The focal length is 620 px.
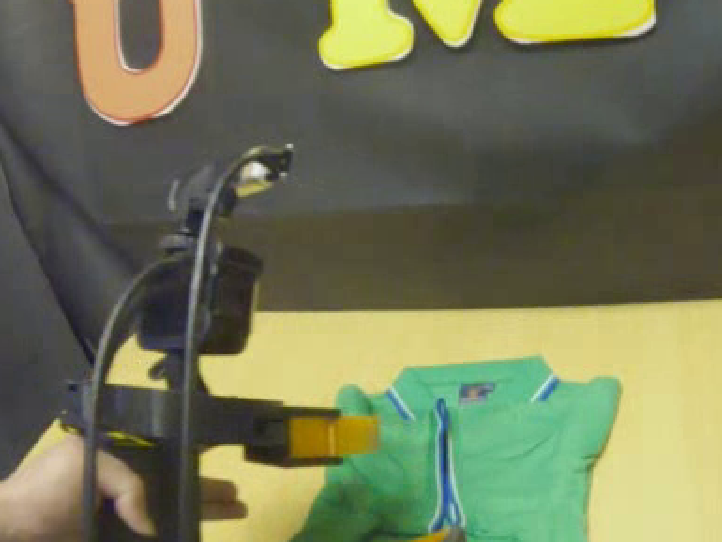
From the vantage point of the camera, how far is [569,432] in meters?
0.486

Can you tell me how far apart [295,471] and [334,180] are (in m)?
0.350

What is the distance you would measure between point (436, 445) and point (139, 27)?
67.0 cm

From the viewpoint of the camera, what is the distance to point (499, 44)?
20.43 inches

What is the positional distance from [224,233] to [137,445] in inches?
21.09

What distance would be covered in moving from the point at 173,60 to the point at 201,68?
0.166 feet

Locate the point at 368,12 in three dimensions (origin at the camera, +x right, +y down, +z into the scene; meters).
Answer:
(-0.014, -0.289, 0.561)

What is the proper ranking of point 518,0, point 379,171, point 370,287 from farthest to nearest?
point 370,287, point 379,171, point 518,0

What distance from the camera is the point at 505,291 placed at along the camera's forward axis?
0.705m

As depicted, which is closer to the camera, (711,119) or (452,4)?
(711,119)

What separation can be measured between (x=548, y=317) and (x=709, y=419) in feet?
0.853

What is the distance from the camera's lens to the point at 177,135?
2.442 feet

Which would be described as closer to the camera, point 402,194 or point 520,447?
point 520,447

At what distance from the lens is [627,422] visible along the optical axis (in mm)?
485

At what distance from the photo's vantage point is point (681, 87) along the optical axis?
460 millimetres

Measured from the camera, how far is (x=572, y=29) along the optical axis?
0.478m

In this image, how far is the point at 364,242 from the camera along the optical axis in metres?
0.720

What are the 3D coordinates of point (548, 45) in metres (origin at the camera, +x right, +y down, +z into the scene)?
(0.156, -0.236, 0.498)

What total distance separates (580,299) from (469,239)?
15.9 cm

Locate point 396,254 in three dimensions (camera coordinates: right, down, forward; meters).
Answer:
(0.042, -0.022, 0.717)

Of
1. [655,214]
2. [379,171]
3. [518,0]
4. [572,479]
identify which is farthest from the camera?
[379,171]

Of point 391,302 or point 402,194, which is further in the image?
point 391,302

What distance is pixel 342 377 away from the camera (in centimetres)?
68.8
